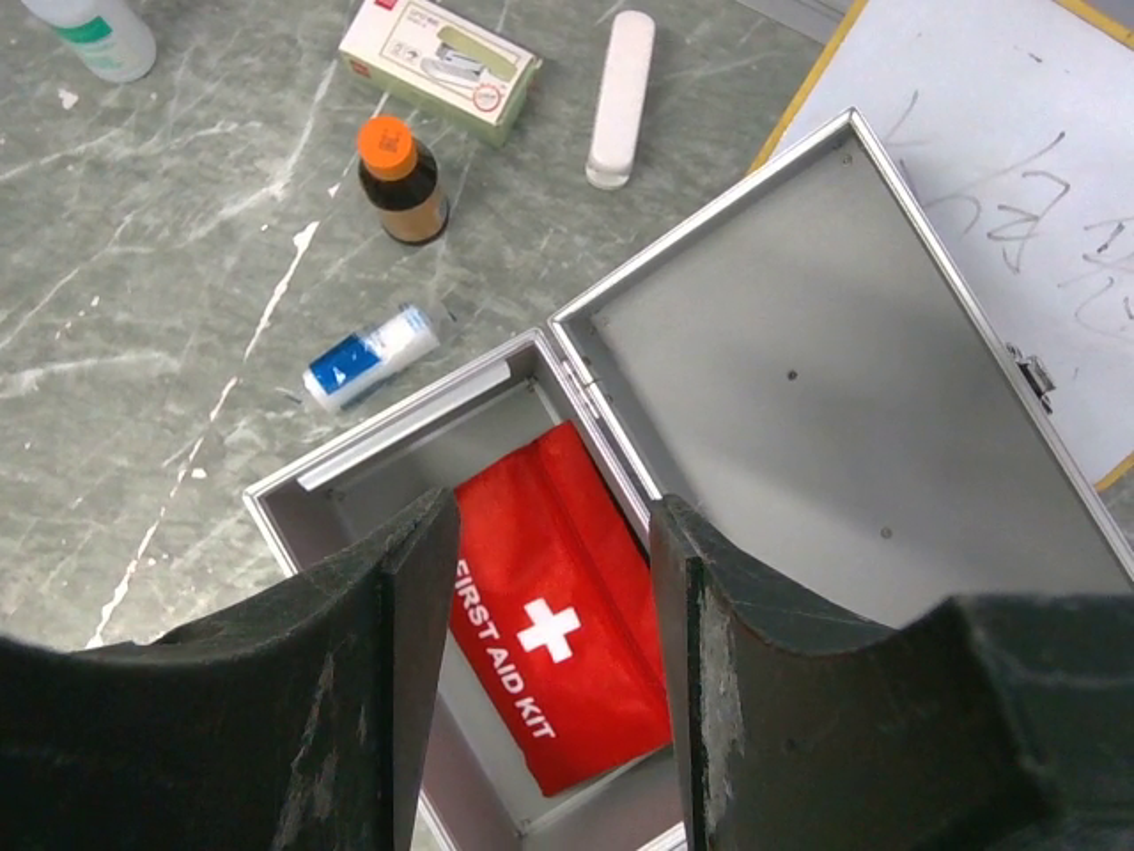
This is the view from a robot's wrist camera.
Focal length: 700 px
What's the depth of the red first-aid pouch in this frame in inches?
approx. 15.2 inches

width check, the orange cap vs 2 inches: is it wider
no

